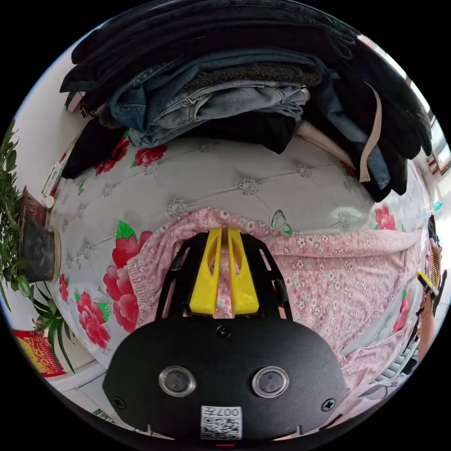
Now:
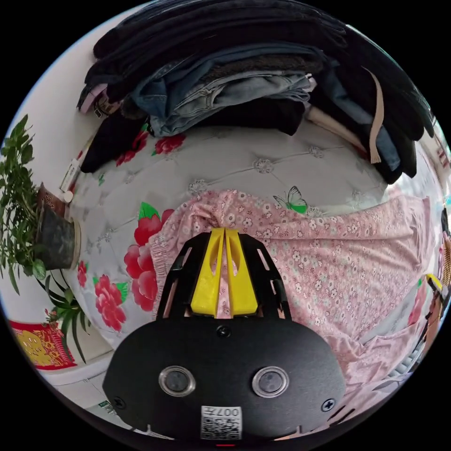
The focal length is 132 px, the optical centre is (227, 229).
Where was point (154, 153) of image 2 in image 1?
[134, 164]
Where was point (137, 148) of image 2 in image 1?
[118, 157]
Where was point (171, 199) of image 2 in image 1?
[149, 220]
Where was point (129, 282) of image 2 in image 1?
[110, 303]
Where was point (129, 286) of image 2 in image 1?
[111, 307]
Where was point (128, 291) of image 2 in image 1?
[110, 312]
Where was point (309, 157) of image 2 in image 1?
[296, 177]
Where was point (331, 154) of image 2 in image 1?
[319, 173]
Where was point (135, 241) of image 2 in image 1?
[113, 262]
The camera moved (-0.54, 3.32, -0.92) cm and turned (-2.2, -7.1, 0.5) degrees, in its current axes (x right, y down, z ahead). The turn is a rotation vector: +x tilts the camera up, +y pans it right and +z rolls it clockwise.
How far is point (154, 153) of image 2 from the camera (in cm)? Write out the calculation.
Same point in image 1: (134, 164)
Lens distortion: too large to triangulate
Estimated depth ≈ 27.3 cm
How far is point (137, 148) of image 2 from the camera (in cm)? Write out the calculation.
Same point in image 1: (118, 157)
Lens distortion: too large to triangulate
Estimated depth ≈ 29.4 cm
